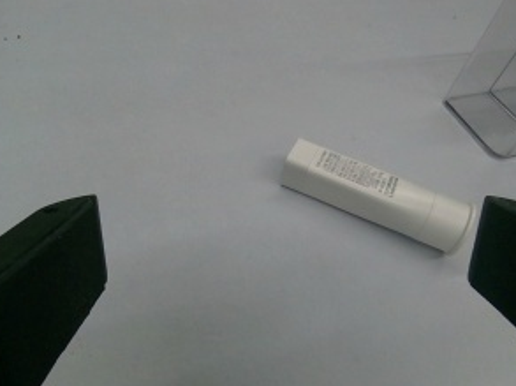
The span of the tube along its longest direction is 8.7 cm.
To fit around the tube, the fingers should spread 2.3 cm.
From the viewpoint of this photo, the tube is 17.8 cm away.
